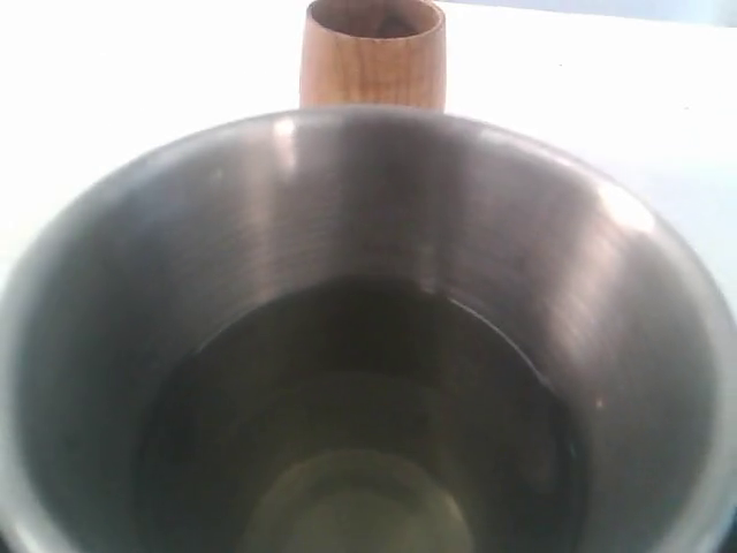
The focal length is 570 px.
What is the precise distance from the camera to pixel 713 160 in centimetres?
34.9

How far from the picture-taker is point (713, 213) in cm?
30.6

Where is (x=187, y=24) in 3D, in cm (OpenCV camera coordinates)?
(-14.5, -18.1, 46.0)

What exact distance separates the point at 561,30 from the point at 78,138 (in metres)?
0.408

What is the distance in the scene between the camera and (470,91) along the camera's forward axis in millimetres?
405

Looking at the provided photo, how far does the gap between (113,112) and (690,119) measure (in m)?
0.376

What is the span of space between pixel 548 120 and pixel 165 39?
289mm

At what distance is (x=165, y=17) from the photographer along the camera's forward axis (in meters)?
0.467

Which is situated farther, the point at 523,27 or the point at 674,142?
the point at 523,27

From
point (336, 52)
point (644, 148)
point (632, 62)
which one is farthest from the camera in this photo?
point (632, 62)

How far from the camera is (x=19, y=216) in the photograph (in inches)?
10.47

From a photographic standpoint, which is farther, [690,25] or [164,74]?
[690,25]

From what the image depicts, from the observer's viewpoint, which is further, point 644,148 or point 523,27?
point 523,27

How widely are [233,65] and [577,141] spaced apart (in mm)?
243

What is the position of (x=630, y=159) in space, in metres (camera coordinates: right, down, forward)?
(0.159, -0.055, 0.345)

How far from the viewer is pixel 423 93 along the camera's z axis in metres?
0.285

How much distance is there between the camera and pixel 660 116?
1.279 ft

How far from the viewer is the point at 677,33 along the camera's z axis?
52.2cm

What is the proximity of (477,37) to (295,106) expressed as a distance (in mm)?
203

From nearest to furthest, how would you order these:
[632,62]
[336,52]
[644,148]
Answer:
[336,52], [644,148], [632,62]

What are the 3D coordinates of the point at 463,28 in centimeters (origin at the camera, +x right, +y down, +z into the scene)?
(8.4, -19.5, 50.1)

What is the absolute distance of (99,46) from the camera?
412mm

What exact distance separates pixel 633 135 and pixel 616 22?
0.230 m
